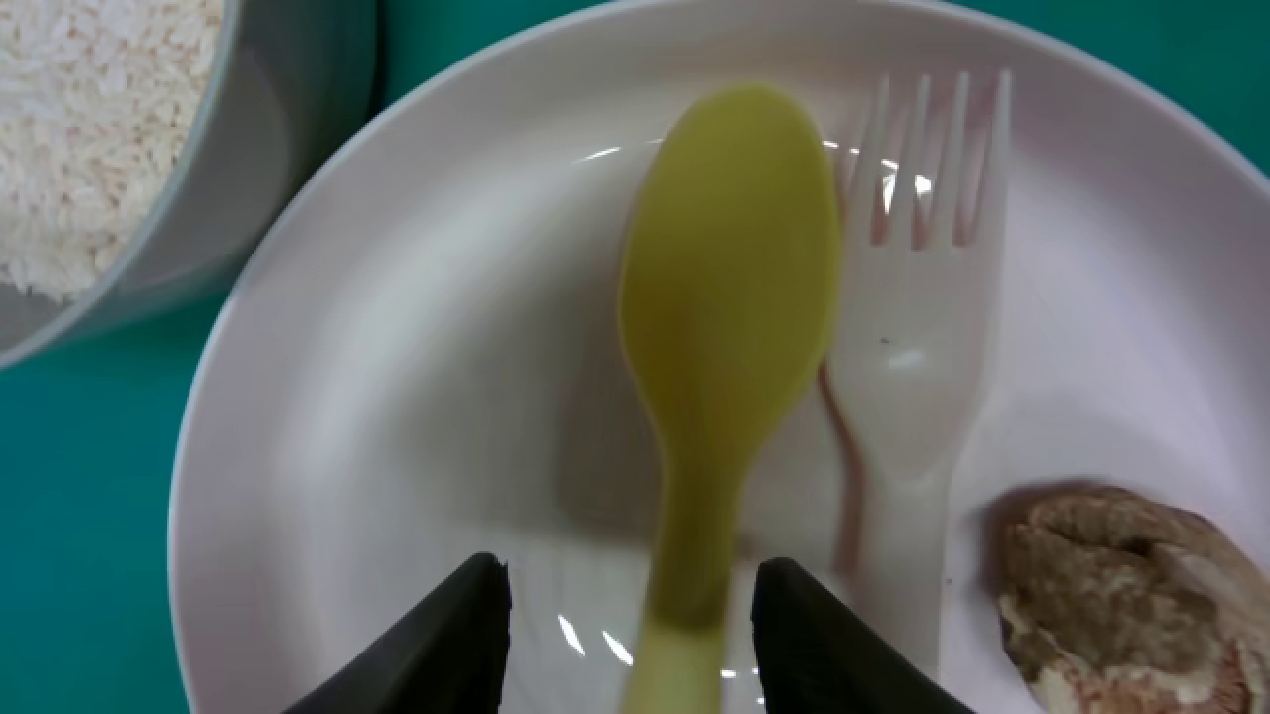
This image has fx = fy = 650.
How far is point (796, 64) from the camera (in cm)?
9.3
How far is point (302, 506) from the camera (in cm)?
11.8
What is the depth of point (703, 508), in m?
0.105
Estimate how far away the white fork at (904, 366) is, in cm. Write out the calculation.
Physical span ~ 2.5 cm
Edge pixels: (828, 360), (986, 374)
Span in the image = sqrt((986 - 828)**2 + (374 - 360)**2) = 159 px
Distance = focal length * physical span / span in the image = 650 * 2.5 / 159 = 10.2 cm
